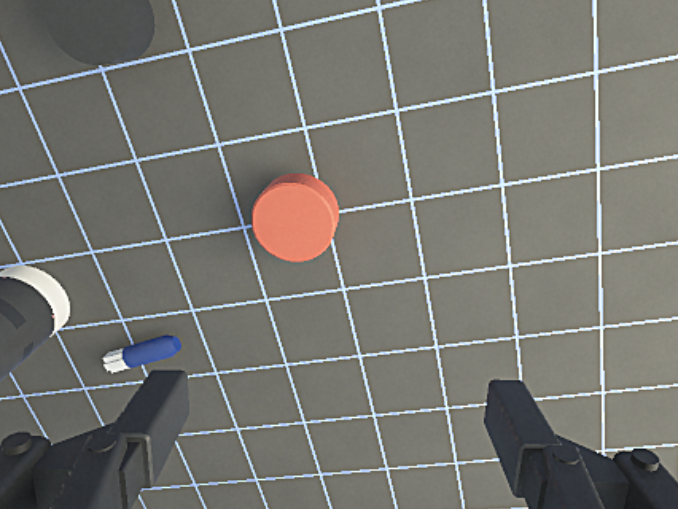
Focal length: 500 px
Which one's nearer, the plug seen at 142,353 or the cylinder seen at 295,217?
the cylinder
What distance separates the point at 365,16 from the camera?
~23.8 centimeters
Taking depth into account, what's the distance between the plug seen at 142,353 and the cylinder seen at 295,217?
~14.3 centimeters
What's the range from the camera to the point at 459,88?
~24.6 centimeters
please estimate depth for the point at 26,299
~30.0 centimeters
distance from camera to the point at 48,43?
~26.1 centimeters
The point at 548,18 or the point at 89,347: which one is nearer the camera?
the point at 548,18
